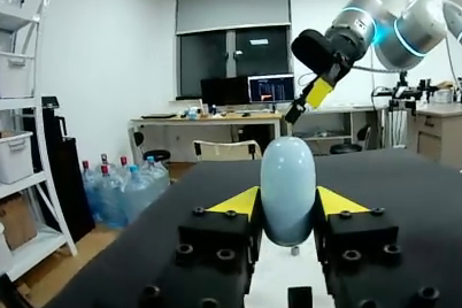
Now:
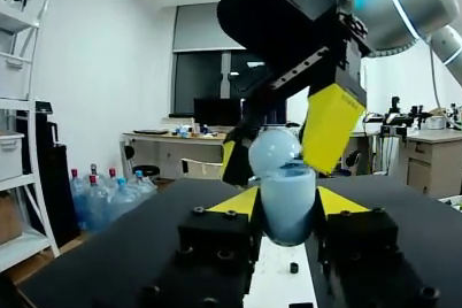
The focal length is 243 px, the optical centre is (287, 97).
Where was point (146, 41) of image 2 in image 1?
[148, 26]
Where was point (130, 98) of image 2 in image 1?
[136, 84]
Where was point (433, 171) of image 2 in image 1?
[443, 145]
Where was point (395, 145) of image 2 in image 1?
[405, 118]
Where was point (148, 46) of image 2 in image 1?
[151, 31]
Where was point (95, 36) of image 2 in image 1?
[97, 25]
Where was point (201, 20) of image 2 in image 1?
[203, 0]
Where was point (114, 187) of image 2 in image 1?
[126, 176]
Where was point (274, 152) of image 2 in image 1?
moved
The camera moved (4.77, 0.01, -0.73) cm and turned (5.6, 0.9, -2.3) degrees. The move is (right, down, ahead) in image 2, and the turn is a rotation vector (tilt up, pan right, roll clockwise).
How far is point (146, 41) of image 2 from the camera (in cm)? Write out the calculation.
In image 1: (148, 26)
Lens distortion: too large to triangulate
Depth by eye ≈ 272.9 cm
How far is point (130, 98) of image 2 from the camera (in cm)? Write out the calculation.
In image 1: (136, 84)
Lens distortion: too large to triangulate
Depth by eye ≈ 241.1 cm
